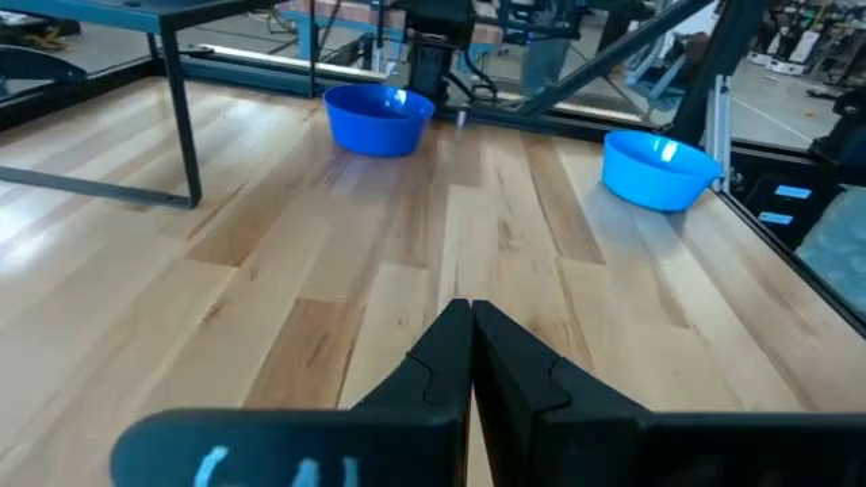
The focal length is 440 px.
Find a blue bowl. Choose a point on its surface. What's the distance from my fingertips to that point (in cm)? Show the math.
Where the fingertips would meet: pixel (476, 324), depth ≈ 11.0 cm
Blue bowl: pixel (386, 123), depth ≈ 43.5 cm
Forward = object depth − fingertip depth = 43.5 − 11.0 = 32.5 cm
Right of the fingertips ≈ -6.0 cm
Down from the fingertips ≈ -14.2 cm
Total distance = √(forward² + right² + down²) = √(32.5² + (-6.0)² + (-14.2)²) = 36.0 cm
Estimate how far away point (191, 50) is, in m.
0.62
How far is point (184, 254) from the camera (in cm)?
28.9
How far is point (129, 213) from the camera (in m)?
0.32
